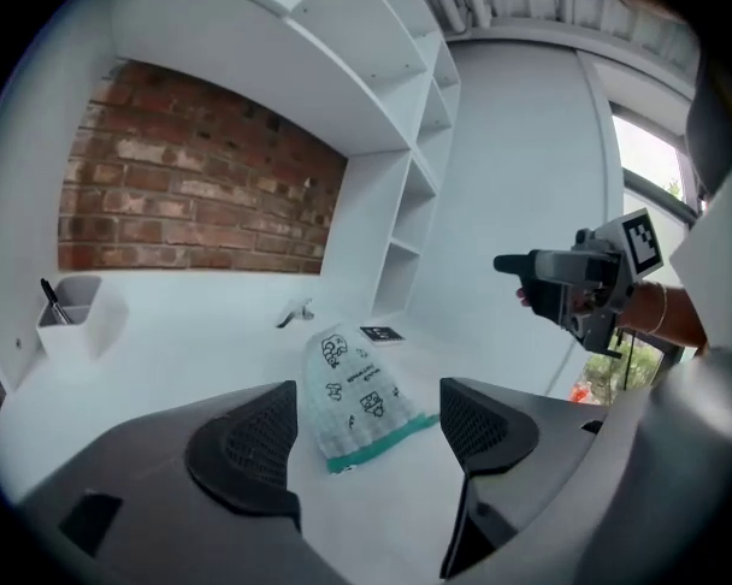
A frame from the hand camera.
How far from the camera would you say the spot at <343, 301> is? 551 mm
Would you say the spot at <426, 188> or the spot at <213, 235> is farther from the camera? the spot at <426, 188>
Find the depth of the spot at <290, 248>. 587 mm
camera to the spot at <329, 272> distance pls 583 mm
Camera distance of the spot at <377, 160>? 464 mm
